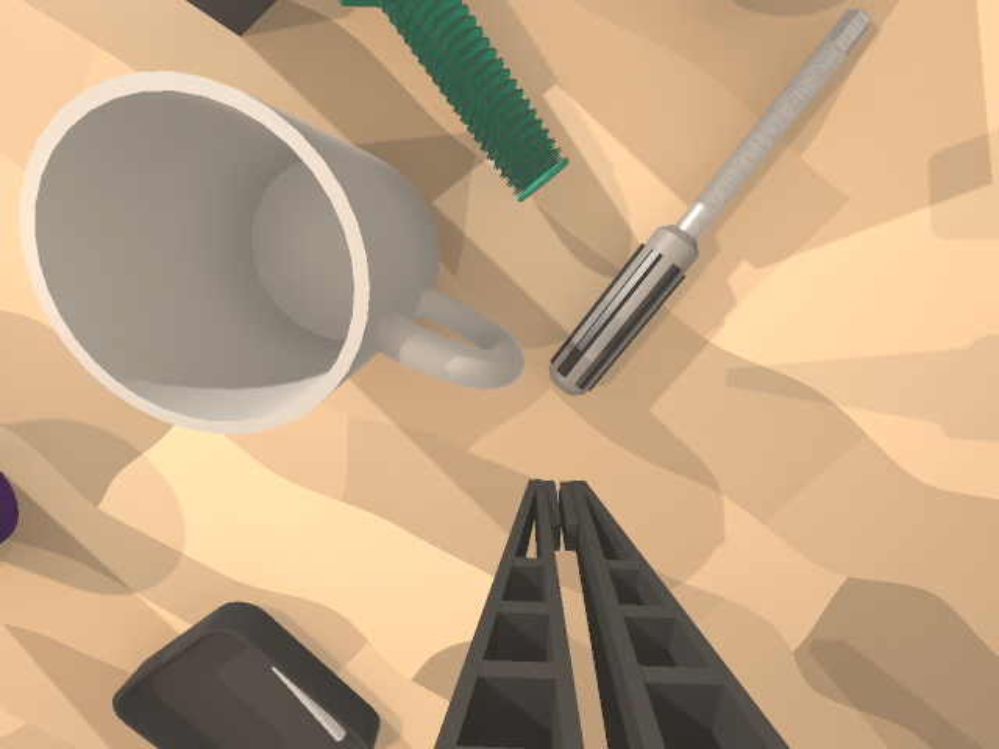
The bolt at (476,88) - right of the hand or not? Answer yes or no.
no
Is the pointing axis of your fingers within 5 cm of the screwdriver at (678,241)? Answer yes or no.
no
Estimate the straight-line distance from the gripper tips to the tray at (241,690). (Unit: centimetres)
23.8 cm
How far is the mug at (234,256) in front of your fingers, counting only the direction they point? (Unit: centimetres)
7.2 cm
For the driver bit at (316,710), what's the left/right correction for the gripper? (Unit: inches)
left 4.1 in
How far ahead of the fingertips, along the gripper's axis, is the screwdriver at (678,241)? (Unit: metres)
0.068 m
